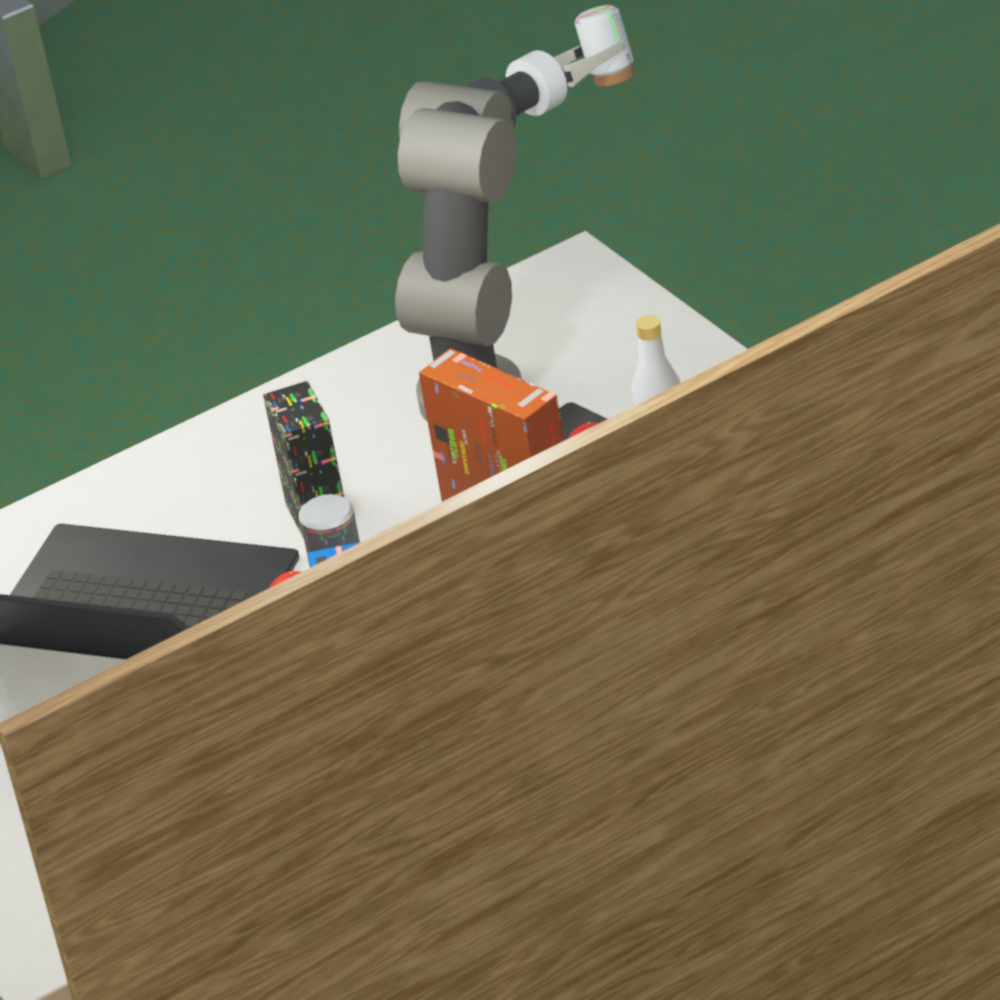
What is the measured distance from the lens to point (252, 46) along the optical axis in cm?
751.7

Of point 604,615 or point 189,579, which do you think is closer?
point 604,615

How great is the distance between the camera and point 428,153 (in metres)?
4.756

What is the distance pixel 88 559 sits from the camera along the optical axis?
478.0 cm

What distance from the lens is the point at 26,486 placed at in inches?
254.54

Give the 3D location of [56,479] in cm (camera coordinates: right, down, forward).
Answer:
(-74.1, -3.4, 647.0)

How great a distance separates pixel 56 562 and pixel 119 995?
1022 mm

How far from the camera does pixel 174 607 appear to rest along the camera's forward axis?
467.9cm

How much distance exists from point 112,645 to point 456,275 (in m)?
0.646

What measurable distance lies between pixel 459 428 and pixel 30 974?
884 mm

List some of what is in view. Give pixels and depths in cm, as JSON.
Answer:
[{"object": "box", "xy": [302, 446], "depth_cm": 467.7}]

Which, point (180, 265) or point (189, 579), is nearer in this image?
point (189, 579)

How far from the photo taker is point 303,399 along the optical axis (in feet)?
15.440

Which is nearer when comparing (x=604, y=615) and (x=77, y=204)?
(x=604, y=615)

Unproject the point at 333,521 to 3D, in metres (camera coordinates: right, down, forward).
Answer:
(-0.197, 0.025, 4.592)

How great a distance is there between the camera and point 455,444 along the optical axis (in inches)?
184.88

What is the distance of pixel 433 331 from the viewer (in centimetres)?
484.0

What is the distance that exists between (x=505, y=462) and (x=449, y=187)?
0.369m
